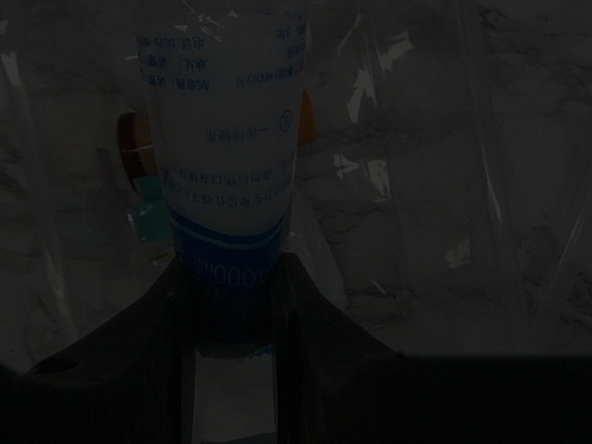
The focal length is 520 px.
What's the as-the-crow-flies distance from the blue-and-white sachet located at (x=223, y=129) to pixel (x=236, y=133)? approx. 3 millimetres
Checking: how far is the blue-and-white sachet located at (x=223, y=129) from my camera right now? approx. 101 millimetres
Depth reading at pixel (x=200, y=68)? approx. 96 millimetres
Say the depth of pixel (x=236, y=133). approx. 102 millimetres
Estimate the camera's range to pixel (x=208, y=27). approx. 93 millimetres
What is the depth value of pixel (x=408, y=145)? approx. 303 millimetres
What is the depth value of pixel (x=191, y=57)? approx. 95 millimetres
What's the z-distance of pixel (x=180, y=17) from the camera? approx. 94 millimetres
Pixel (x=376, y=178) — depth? approx. 303 millimetres
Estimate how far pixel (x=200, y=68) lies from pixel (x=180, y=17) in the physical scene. approx. 10 millimetres
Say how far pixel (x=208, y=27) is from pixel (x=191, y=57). approx. 6 millimetres
